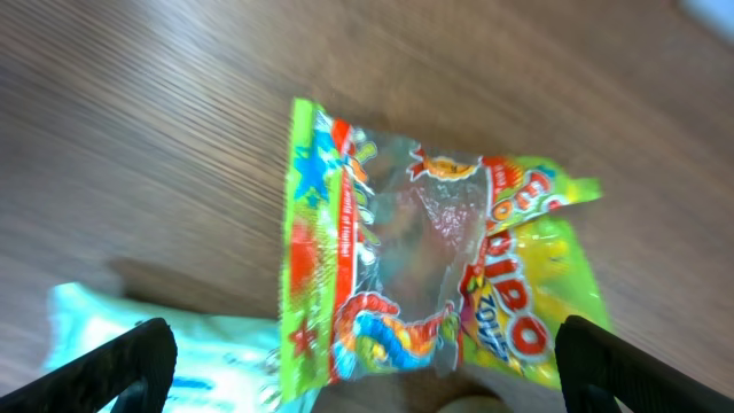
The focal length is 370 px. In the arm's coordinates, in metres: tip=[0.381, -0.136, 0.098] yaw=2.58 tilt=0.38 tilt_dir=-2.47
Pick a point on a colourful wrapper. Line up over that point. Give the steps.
Colourful wrapper: pixel (396, 207)
Where the gripper would land: (342, 259)
Gap right in the picture ~ 0.025 m
Gap up in the picture ~ 0.026 m
Picture right, in the arm's axes = (cos(yaw), sin(yaw)) = (cos(2.58), sin(2.58)) = (-0.846, 0.533)
Picture up, in the arm's axes = (-sin(yaw), cos(yaw)) = (-0.533, -0.846)
Move = gap right * picture right + gap up * picture up = 0.025 * (-0.846, 0.533) + 0.026 * (-0.533, -0.846) = (-0.035, -0.009) m
New position = tip + move = (0.381, -0.136) + (-0.035, -0.009) = (0.346, -0.145) m
Length of the move = sqrt((-0.035)**2 + (-0.009)**2) = 0.036 m
Lined up to begin with (within 0.02 m)? 0.036 >= 0.02, so no
